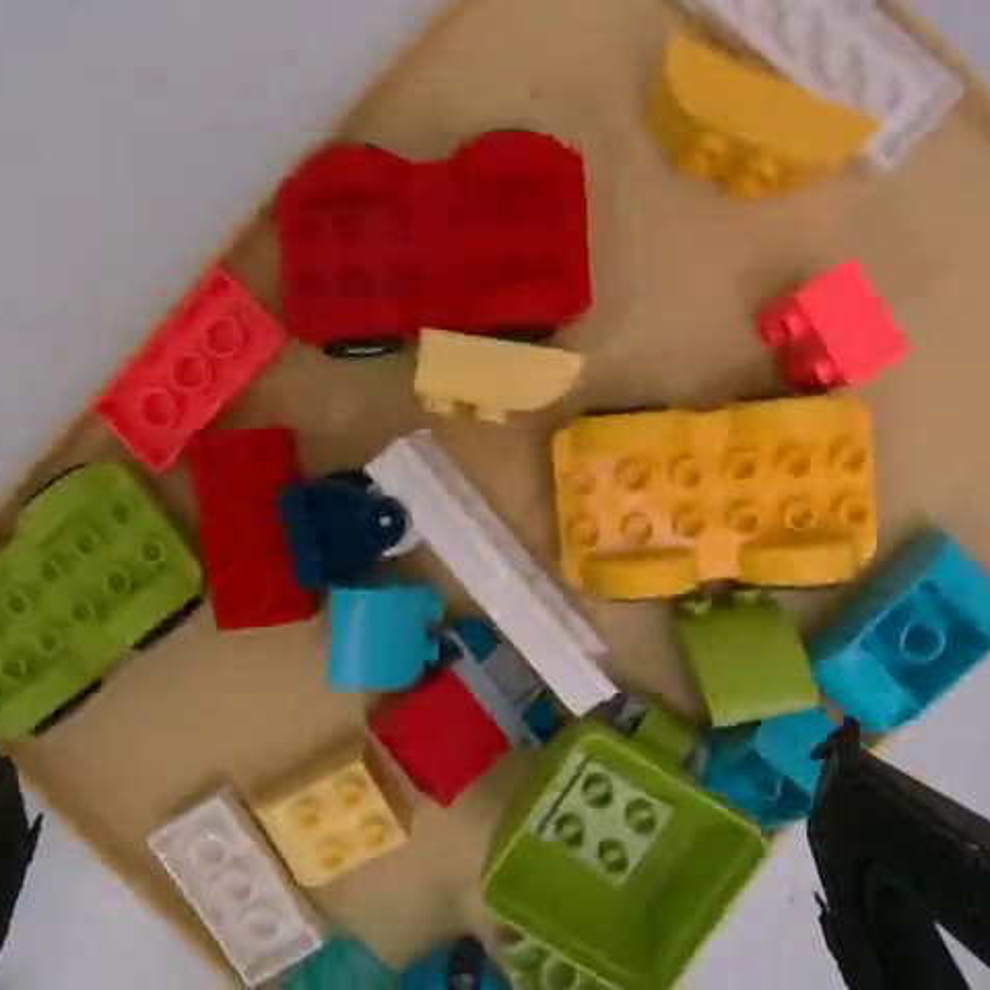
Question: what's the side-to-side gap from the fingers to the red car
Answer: 0.006 metres to the right.

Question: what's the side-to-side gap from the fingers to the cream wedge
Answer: 0.023 metres to the right.

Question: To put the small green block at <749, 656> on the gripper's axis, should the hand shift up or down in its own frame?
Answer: Down.

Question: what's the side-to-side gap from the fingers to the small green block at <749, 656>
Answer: 0.103 metres to the right.

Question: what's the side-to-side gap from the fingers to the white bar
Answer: 0.021 metres to the right.

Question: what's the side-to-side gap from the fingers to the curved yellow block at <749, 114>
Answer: 0.096 metres to the right.

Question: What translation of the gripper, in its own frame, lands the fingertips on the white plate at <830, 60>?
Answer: 0.126 metres to the right / 0.087 metres up / 0.207 metres forward.

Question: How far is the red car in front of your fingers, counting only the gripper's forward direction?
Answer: About 0.182 metres.

